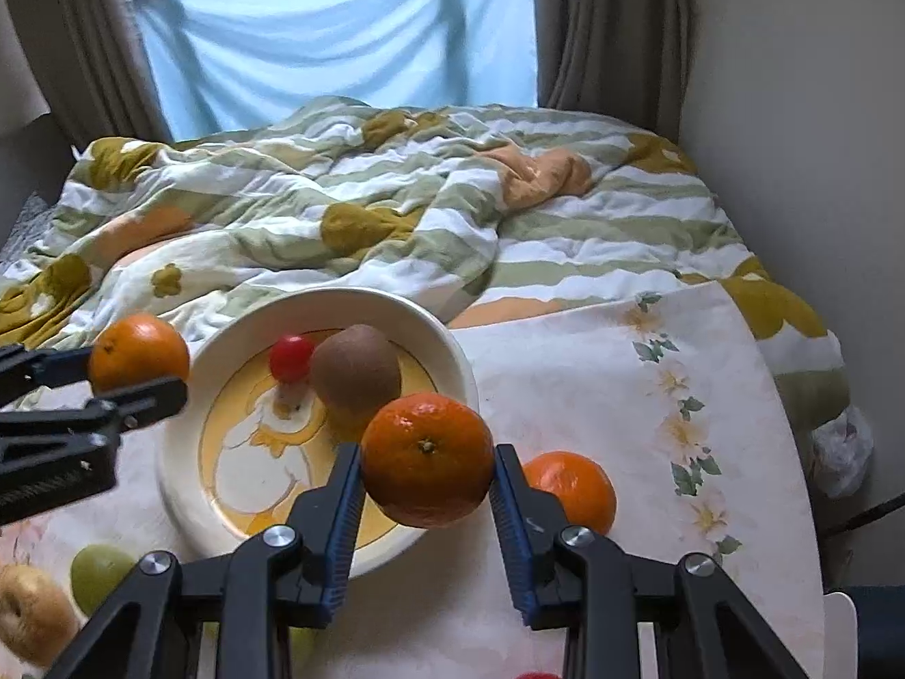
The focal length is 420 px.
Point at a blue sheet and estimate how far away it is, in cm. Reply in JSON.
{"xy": [424, 14], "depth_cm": 100.3}
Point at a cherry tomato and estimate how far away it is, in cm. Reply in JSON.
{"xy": [288, 357], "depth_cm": 26.5}
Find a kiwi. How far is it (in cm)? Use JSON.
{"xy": [353, 366], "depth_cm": 23.3}
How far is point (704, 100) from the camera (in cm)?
79.1
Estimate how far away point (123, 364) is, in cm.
15.7
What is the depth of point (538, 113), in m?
0.98
